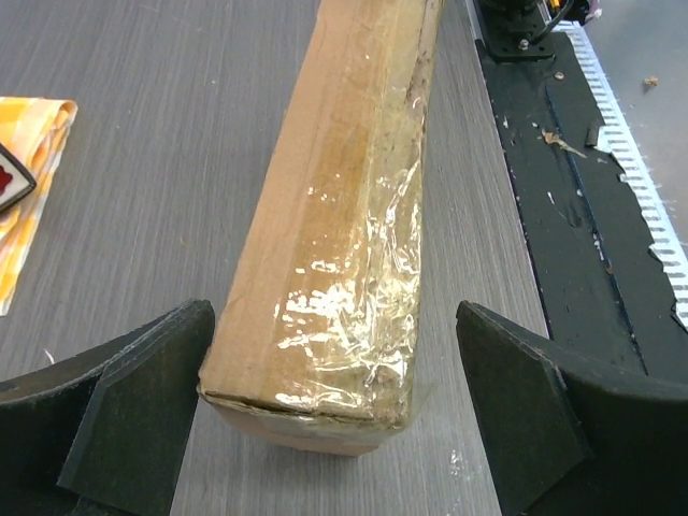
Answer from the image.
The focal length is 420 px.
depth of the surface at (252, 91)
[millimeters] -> approx. 441 millimeters
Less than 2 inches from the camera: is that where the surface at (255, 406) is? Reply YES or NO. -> NO
